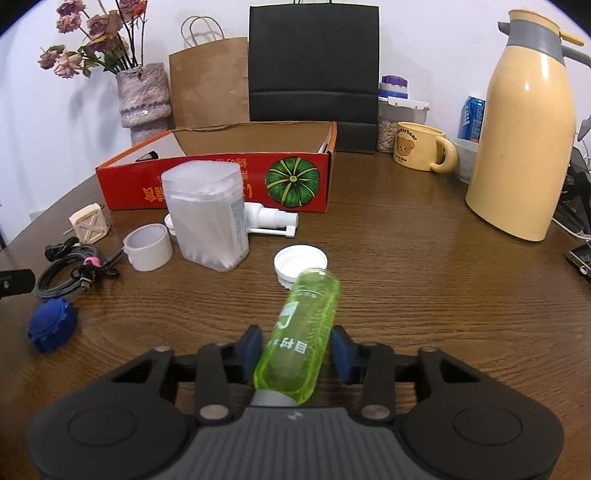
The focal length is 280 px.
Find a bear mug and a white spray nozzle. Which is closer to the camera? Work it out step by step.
Bear mug: at (421, 146), depth ≈ 42.0 cm
White spray nozzle: at (270, 218), depth ≈ 26.0 cm
Comparison: 26.0 < 42.0
Closer: white spray nozzle
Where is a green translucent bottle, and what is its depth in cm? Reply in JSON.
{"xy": [301, 332], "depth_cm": 13.9}
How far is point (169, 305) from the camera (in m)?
0.197
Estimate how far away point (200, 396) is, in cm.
6.1
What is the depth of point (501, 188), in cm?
26.2
